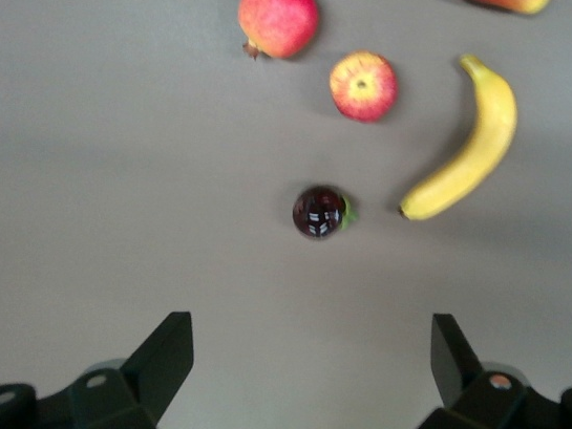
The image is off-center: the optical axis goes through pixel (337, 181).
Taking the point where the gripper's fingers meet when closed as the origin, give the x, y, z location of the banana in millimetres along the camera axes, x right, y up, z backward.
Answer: (168, 96, -271)
